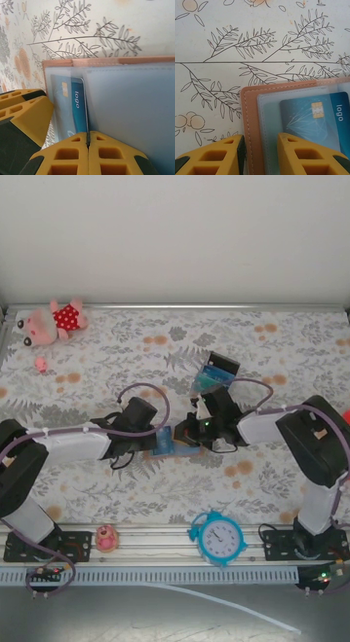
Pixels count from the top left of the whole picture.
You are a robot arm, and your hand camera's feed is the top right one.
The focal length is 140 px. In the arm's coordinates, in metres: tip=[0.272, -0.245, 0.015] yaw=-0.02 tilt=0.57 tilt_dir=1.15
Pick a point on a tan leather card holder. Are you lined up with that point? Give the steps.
Tan leather card holder: pixel (251, 120)
Going straight down, the gripper lands at: (259, 139)
Error right in the picture ≈ -0.005 m
Error up in the picture ≈ 0.014 m
Picture right, in the arm's axes = (cos(yaw), sin(yaw)) = (cos(-0.02), sin(-0.02)) = (1.000, -0.020)
Picture up, in the arm's axes = (-sin(yaw), cos(yaw)) = (0.020, 1.000)
Move = error right × picture right + error up × picture up = -0.005 × (1.000, -0.020) + 0.014 × (0.020, 1.000) = (-0.005, 0.014) m
Goal = tip + move = (0.272, -0.245) + (-0.005, 0.014) = (0.267, -0.231) m
Distance to move = √((-0.005)² + 0.014²) = 0.015 m
Lined up (within 0.02 m)? 0.015 < 0.02, so yes
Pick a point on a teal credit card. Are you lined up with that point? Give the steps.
Teal credit card: pixel (317, 120)
Going straight down, the gripper lands at: (259, 139)
Error right in the picture ≈ 0.042 m
Error up in the picture ≈ 0.012 m
Picture right, in the arm's axes = (cos(yaw), sin(yaw)) = (cos(-0.02), sin(-0.02)) = (1.000, -0.020)
Picture up, in the arm's axes = (-sin(yaw), cos(yaw)) = (0.020, 1.000)
Move = error right × picture right + error up × picture up = 0.042 × (1.000, -0.020) + 0.012 × (0.020, 1.000) = (0.042, 0.011) m
Goal = tip + move = (0.272, -0.245) + (0.042, 0.011) = (0.314, -0.234) m
Distance to move = √(0.042² + 0.011²) = 0.043 m
Lined up (within 0.02 m)? 0.043 ≥ 0.02, so no
